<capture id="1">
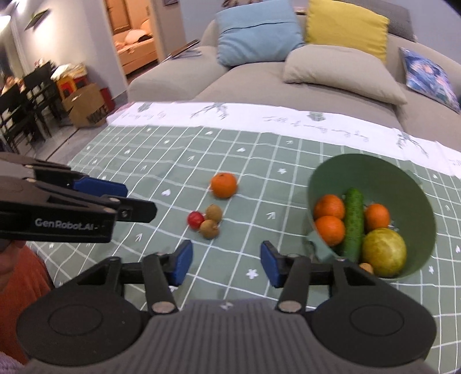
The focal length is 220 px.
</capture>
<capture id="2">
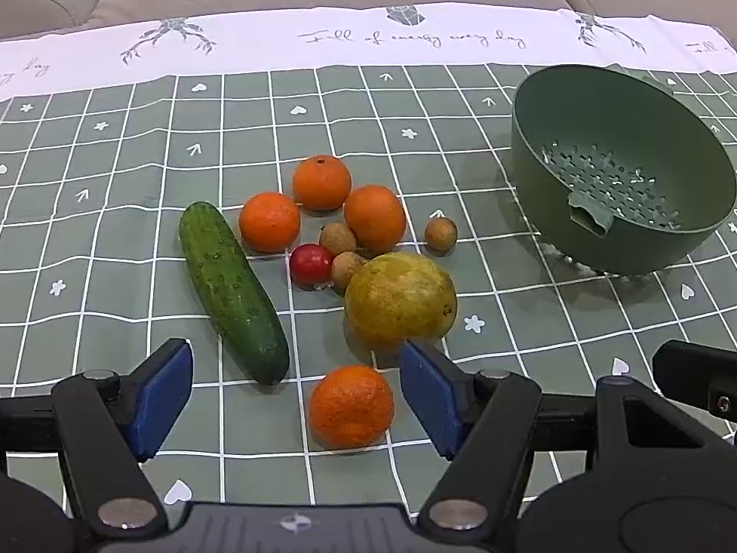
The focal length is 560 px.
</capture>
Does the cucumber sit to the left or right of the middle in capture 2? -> Left
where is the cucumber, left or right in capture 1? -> Right
